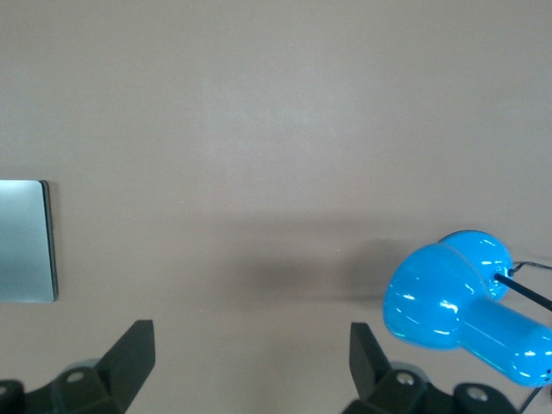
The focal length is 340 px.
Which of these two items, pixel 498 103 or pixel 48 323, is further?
pixel 48 323

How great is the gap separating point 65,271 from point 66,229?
7.4 centimetres

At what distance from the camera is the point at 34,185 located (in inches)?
21.46

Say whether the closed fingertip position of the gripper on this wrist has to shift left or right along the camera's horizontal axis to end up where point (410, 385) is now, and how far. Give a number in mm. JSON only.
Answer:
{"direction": "right", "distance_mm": 51}

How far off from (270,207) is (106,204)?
27.5cm

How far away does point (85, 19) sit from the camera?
1.699 ft

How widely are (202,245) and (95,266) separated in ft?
0.631

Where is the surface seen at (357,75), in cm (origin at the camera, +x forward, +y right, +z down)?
(51.8, 12.4, -20.7)

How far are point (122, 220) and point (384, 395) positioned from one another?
0.550 m

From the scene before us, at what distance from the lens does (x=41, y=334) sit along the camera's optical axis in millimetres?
593

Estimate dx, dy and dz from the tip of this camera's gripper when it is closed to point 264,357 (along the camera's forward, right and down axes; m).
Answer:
(0.424, -0.014, 0.204)

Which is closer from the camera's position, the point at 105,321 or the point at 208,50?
the point at 208,50

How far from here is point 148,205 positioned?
1.824ft

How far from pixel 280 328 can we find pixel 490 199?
1.343 feet

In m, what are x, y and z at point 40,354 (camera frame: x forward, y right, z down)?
(0.599, -0.431, 0.264)

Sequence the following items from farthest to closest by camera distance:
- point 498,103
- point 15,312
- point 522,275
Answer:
point 15,312
point 522,275
point 498,103

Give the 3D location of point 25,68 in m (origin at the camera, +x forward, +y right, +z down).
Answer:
(0.531, -0.405, -0.224)

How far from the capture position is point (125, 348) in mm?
122

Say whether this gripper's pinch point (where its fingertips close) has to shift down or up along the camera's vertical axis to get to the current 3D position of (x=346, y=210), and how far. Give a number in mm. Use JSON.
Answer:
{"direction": "up", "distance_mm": 56}

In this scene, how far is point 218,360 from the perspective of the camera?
0.591 meters

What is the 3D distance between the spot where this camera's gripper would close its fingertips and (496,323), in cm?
23.3

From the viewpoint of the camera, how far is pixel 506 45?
506 millimetres

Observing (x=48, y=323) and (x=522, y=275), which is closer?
(x=522, y=275)

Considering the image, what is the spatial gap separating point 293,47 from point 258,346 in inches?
19.74

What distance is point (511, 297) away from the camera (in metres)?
0.563

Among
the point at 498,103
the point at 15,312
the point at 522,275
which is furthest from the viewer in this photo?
the point at 15,312

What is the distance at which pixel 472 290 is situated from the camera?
0.314 metres
